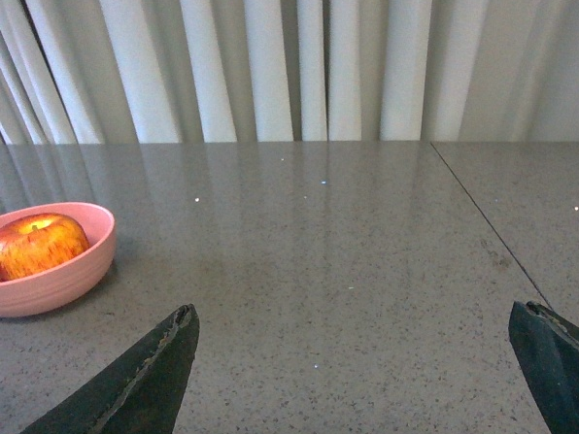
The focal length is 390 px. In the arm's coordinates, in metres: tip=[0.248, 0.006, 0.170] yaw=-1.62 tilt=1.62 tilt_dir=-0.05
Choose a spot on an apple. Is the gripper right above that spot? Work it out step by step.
Apple: at (39, 243)
Where the gripper would land: below the picture
Gap right in the picture ≈ -0.232 m
Gap up in the picture ≈ 0.190 m
Picture right, in the arm's axes = (cos(yaw), sin(yaw)) = (cos(-1.62), sin(-1.62)) = (-0.049, -0.999)
Picture up, in the arm's axes = (-sin(yaw), cos(yaw)) = (0.999, -0.049)
Move = gap right * picture right + gap up * picture up = -0.232 * (-0.049, -0.999) + 0.190 * (0.999, -0.049) = (0.201, 0.222) m
Goal = tip + move = (0.248, 0.006) + (0.201, 0.222) = (0.449, 0.228) m
Length of the move = sqrt(0.201^2 + 0.222^2) = 0.299 m
Lined up (within 0.02 m)? 0.299 >= 0.02, so no
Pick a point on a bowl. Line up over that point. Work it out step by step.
Bowl: at (58, 281)
Where the gripper would land: below the picture
Gap right in the picture ≈ -0.200 m
Gap up in the picture ≈ 0.156 m
Picture right, in the arm's axes = (cos(yaw), sin(yaw)) = (cos(-1.62), sin(-1.62)) = (-0.049, -0.999)
Picture up, in the arm's axes = (-sin(yaw), cos(yaw)) = (0.999, -0.049)
Move = gap right * picture right + gap up * picture up = -0.200 * (-0.049, -0.999) + 0.156 * (0.999, -0.049) = (0.166, 0.192) m
Goal = tip + move = (0.248, 0.006) + (0.166, 0.192) = (0.414, 0.198) m
Length of the move = sqrt(0.166^2 + 0.192^2) = 0.254 m
Already lined up (within 0.02 m)? 0.254 >= 0.02, so no
